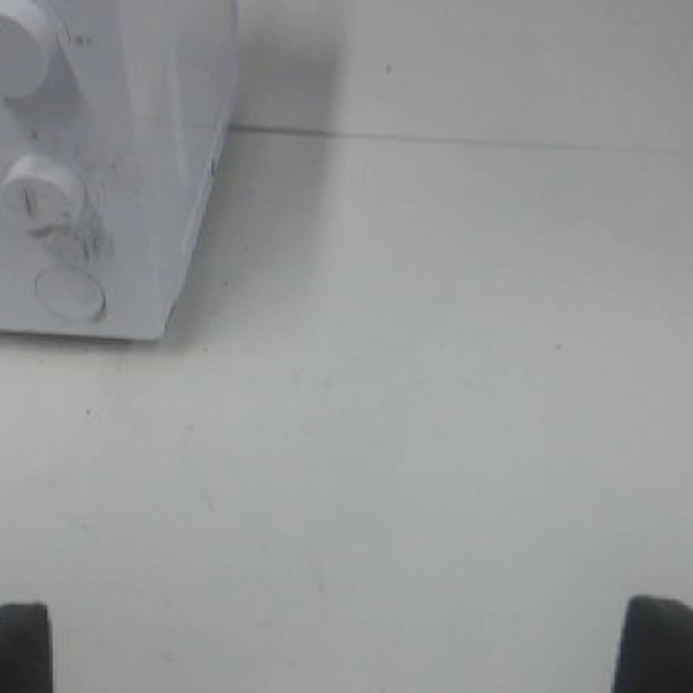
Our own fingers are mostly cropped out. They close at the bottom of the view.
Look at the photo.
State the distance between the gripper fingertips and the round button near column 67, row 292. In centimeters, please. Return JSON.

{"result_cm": 43.3}

